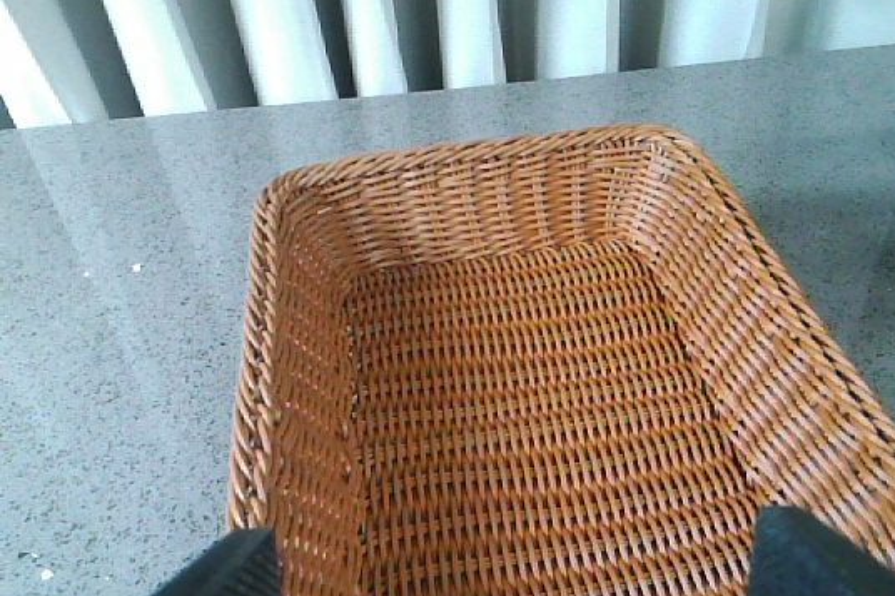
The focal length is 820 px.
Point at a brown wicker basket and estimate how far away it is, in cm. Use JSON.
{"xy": [540, 368], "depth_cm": 40.5}
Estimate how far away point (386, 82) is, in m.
0.647
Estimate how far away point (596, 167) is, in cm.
46.9
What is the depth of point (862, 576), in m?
0.089
